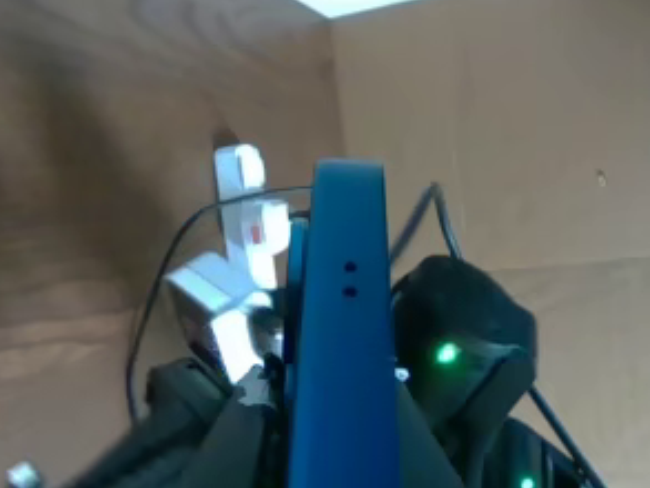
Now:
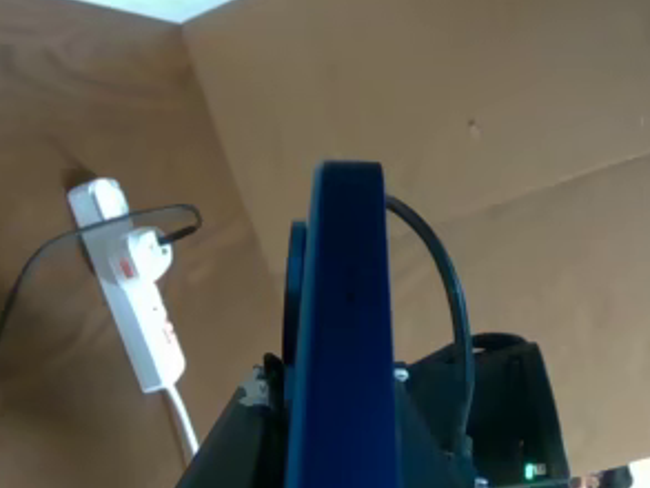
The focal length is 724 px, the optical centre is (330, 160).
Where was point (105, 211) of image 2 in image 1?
[245, 176]
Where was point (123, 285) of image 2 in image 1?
[248, 248]
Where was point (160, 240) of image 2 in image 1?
[290, 215]
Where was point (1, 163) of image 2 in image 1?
[168, 107]
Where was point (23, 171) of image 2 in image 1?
[183, 120]
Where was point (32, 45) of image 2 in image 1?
[210, 6]
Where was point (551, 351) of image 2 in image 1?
[633, 423]
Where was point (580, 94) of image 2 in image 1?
out of view
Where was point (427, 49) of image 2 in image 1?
[570, 92]
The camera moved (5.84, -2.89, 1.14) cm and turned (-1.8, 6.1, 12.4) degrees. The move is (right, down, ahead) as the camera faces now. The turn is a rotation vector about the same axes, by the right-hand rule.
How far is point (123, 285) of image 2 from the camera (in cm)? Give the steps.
Same point in image 1: (248, 248)
Lens distortion: small
Without the rotation = (248, 248) rotated by (1.8, -6.1, -12.4) degrees = (189, 251)
Parallax in x = 189 - 123 = 66 px
Pixels from centre = 189 - 330 = -141 px
Depth = (focal length * move right - pixels from centre * move ahead) / parallax = (724 * 5.84 - (-141) * 1.14) / 66 = (4228.16 - (-160.74)) / 66 = 4388.9 / 66 = 66.5 cm
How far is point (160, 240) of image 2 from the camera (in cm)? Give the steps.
Same point in image 1: (290, 215)
Lens distortion: small
Without the rotation = (290, 215) rotated by (1.8, -6.1, -12.4) degrees = (223, 209)
Parallax in x = 223 - 160 = 63 px
Pixels from centre = 223 - 330 = -107 px
Depth = (focal length * move right - pixels from centre * move ahead) / parallax = (724 * 5.84 - (-107) * 1.14) / 63 = (4228.16 - (-121.98)) / 63 = 4350.14 / 63 = 69.0 cm
